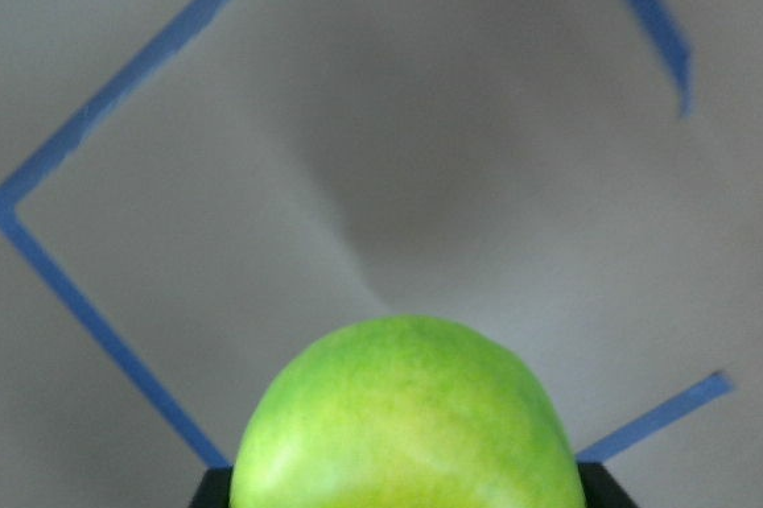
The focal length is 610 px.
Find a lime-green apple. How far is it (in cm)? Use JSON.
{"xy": [407, 455], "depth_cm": 12.1}
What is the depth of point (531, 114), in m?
0.23
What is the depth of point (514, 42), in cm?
22.0
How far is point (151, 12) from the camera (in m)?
0.23
